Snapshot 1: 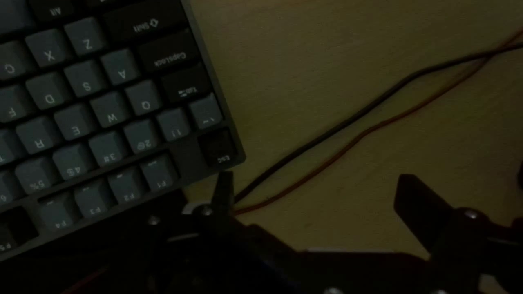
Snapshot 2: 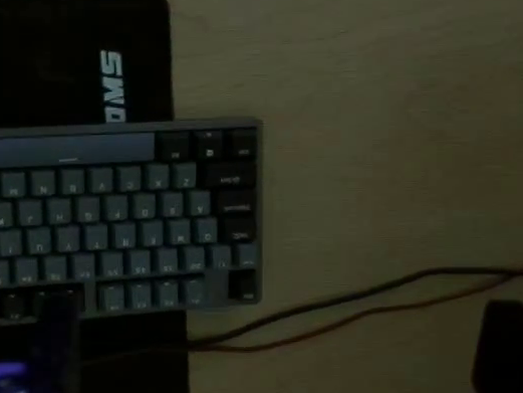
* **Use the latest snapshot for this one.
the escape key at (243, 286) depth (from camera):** 52.4 cm
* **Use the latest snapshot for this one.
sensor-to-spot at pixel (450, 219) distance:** 60.2 cm
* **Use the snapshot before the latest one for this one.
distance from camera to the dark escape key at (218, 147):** 18.7 cm
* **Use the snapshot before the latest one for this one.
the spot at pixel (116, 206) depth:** 17.7 cm
